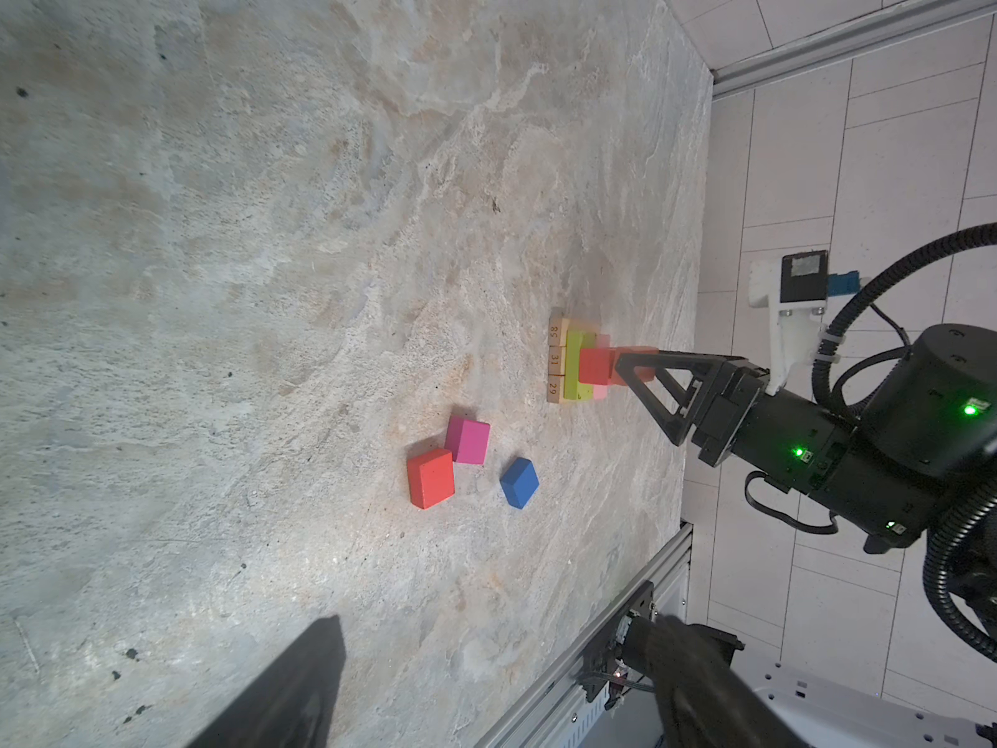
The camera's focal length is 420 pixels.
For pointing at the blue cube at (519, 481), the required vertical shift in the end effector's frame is down.
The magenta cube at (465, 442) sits 212 mm from the gripper's fingertips.
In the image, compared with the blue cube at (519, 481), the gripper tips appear lower.
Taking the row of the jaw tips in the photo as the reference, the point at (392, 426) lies above it.
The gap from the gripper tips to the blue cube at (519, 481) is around 268 mm.
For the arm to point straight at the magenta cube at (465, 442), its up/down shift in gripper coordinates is 76 mm down.
